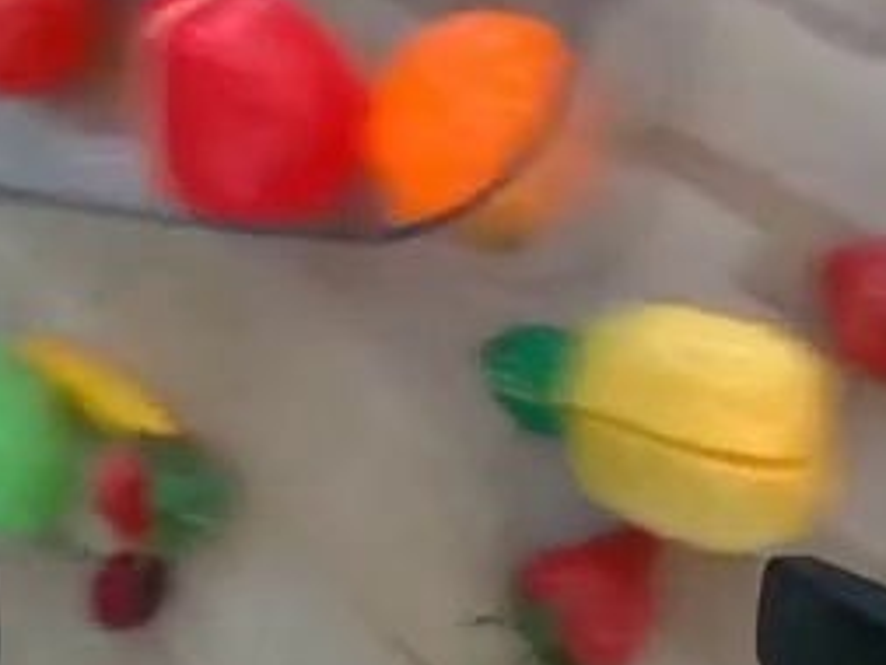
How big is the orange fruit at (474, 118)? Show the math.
Physical size ≈ 5.0 cm
Edge pixels: (474, 12), (474, 239)
Size in pixels = 239 - 12 = 227 px
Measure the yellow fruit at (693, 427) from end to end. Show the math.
Physical size ≈ 5.4 cm
Edge pixels: (561, 398), (834, 459)
Size in pixels = √((834 - 561)² + (459 - 398)²) = 280 px
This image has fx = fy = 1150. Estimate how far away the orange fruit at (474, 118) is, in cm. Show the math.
Distance from the camera = focal length · physical size / size in pixels = 1150 · 5.0 / 227 = 25.3 cm
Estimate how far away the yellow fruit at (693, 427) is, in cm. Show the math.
Distance from the camera = focal length · physical size / size in pixels = 1150 · 5.4 / 280 = 22.2 cm
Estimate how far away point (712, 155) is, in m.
0.263
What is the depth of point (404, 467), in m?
0.292
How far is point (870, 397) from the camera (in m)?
0.244
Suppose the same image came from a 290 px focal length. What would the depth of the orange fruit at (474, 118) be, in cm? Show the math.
Distance from the camera = focal length · physical size / size in pixels = 290 · 5.0 / 227 = 6.4 cm
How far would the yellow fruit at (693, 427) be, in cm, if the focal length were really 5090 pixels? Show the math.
Distance from the camera = focal length · physical size / size in pixels = 5090 · 5.4 / 280 = 98.2 cm
